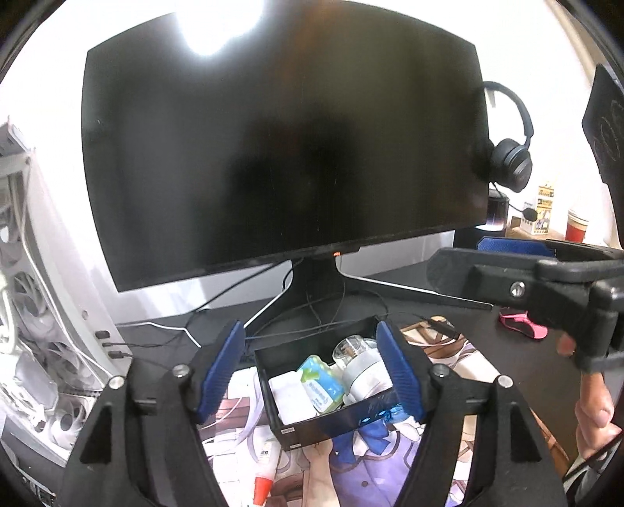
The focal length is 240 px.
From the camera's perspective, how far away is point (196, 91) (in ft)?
0.615

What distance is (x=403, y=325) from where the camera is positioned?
39.3cm

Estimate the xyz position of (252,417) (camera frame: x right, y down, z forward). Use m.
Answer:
(-0.076, 0.209, 0.260)

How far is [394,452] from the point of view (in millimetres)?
194

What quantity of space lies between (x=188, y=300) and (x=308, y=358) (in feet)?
1.618

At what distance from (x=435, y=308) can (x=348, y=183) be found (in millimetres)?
311

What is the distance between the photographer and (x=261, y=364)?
28.7 centimetres

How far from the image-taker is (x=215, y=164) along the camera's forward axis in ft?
0.746

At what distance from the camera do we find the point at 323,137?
0.244m

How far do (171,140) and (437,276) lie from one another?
268 millimetres

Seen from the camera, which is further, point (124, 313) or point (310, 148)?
point (124, 313)

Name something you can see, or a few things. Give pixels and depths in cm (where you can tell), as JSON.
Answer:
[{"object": "green-and-blue pack", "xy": [320, 384], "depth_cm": 26.9}, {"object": "black open box", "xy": [335, 423], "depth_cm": 20.8}, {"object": "red-capped tube", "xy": [263, 468]}, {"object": "clear-topped white jar", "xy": [363, 371]}, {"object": "large dark monitor", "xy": [281, 156], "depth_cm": 24.2}, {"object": "white flat case", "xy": [287, 398], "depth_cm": 25.2}]

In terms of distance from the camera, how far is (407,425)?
0.736 feet

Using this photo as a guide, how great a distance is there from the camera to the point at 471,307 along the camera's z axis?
39.8cm

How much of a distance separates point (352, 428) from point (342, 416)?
2.06 inches

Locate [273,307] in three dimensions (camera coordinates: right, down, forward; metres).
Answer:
(-0.071, 0.093, 0.454)

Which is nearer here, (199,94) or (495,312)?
(199,94)

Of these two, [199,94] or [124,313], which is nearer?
[199,94]
